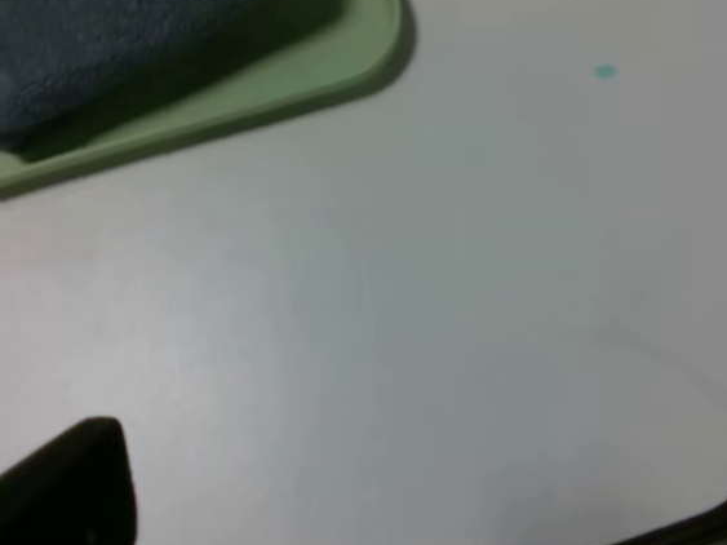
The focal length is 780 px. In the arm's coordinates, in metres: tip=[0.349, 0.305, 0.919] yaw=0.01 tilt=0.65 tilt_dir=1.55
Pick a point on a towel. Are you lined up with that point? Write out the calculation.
Towel: at (116, 18)
Going straight down, the gripper lands at: (417, 468)
Error right in the picture ≈ -0.120 m
Error up in the picture ≈ 0.179 m
Picture right, in the arm's axes = (cos(yaw), sin(yaw)) = (cos(0.01), sin(0.01)) = (1.000, 0.010)
Picture up, in the arm's axes = (-sin(yaw), cos(yaw)) = (-0.010, 1.000)
Move = error right * picture right + error up * picture up = -0.120 * (1.000, 0.010) + 0.179 * (-0.010, 1.000) = (-0.122, 0.178) m
Goal = tip + move = (0.349, 0.305) + (-0.122, 0.178) = (0.227, 0.483) m
Length of the move = sqrt((-0.122)^2 + 0.178^2) = 0.216 m
Lined up (within 0.02 m)? 0.216 >= 0.02, so no
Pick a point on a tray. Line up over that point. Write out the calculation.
Tray: at (348, 63)
Going straight down, the gripper lands at: (417, 468)
Error right in the picture ≈ -0.029 m
Error up in the picture ≈ 0.179 m
Picture right, in the arm's axes = (cos(yaw), sin(yaw)) = (cos(0.01), sin(0.01)) = (1.000, 0.010)
Picture up, in the arm's axes = (-sin(yaw), cos(yaw)) = (-0.010, 1.000)
Move = error right * picture right + error up * picture up = -0.029 * (1.000, 0.010) + 0.179 * (-0.010, 1.000) = (-0.031, 0.179) m
Goal = tip + move = (0.349, 0.305) + (-0.031, 0.179) = (0.318, 0.484) m
Length of the move = sqrt((-0.031)^2 + 0.179^2) = 0.182 m
Lined up to begin with (within 0.02 m)? 0.182 >= 0.02, so no
